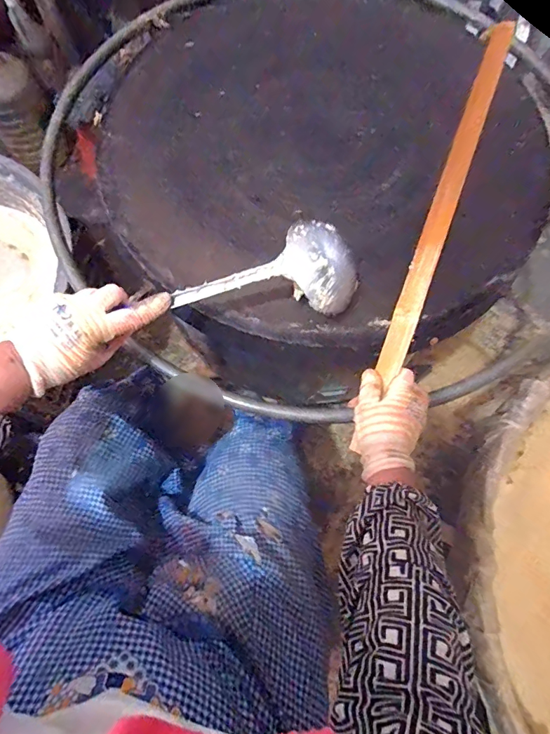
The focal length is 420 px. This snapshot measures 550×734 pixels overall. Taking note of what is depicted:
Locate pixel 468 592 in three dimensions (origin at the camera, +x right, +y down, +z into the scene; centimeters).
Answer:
(23.4, 27.3, 50.0)

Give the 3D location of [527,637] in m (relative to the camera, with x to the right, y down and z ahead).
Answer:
(0.364, 0.389, 0.593)

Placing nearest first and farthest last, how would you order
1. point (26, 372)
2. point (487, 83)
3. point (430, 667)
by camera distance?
point (430, 667) < point (26, 372) < point (487, 83)

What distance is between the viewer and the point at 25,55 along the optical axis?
3.471 feet

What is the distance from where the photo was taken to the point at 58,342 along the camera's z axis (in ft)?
1.334

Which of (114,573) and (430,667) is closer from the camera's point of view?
(430,667)

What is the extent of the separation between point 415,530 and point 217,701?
0.794 ft

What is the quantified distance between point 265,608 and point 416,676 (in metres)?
0.182

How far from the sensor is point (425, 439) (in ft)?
3.242

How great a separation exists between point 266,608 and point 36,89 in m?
1.360

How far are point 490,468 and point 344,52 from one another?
663 mm

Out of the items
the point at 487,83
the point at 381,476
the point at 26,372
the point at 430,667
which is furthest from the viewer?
the point at 487,83

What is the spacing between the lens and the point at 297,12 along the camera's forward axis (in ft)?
2.282

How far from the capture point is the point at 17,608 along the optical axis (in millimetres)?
408

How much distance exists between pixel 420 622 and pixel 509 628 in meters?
0.426

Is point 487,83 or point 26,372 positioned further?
point 487,83

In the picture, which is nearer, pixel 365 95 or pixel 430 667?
pixel 430 667

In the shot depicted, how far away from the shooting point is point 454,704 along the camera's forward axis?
0.914ft

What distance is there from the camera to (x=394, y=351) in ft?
1.620

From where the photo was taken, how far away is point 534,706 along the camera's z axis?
56.0cm

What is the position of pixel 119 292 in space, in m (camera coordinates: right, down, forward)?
(-0.159, -0.075, 0.431)

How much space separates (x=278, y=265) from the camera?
439mm

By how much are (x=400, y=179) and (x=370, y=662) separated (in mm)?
574
